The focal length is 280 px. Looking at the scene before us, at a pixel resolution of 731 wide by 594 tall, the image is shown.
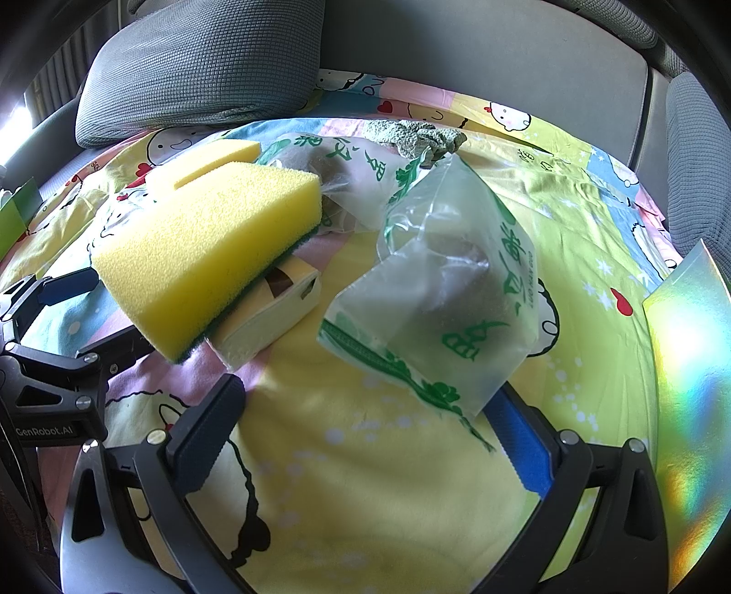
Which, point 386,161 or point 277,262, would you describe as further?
point 386,161

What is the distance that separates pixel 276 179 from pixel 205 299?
5.7cm

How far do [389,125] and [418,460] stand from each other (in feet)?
0.838

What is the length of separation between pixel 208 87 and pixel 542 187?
43.3 centimetres

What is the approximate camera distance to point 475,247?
8.5 cm

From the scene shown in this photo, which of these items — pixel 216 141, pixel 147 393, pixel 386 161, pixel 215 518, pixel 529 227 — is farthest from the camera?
pixel 216 141

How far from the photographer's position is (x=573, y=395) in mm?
99

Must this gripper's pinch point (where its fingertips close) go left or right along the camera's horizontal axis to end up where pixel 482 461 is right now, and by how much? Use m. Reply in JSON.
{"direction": "right", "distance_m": 0.043}

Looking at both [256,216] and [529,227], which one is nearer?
[256,216]

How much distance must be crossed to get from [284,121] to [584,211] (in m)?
0.366

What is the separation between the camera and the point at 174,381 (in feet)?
0.333

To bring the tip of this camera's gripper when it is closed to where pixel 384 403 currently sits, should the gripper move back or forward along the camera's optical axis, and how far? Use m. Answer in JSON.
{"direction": "back", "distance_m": 0.027}

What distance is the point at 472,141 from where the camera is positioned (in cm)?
28.7

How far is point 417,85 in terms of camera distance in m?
0.359

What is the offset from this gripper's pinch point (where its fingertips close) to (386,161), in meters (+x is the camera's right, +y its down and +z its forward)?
(0.010, -0.111, 0.012)

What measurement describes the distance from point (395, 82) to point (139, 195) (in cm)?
41.3

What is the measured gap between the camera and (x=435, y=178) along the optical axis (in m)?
0.102

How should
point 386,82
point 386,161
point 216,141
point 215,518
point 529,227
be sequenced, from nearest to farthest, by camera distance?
point 215,518 < point 386,161 < point 529,227 < point 216,141 < point 386,82

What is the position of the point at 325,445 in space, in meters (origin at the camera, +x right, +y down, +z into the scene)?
(-0.015, 0.053, 0.091)

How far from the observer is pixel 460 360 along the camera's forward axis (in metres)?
0.077

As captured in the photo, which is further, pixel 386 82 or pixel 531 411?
pixel 386 82

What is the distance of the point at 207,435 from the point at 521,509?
0.381 ft

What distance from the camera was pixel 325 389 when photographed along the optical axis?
0.344 ft

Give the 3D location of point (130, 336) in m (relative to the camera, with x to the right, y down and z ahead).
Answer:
(-0.108, 0.018, 0.094)

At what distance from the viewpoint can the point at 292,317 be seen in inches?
4.50

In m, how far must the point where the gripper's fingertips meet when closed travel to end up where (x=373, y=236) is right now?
0.077

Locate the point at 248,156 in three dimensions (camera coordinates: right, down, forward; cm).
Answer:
(-9.6, -11.6, 19.4)
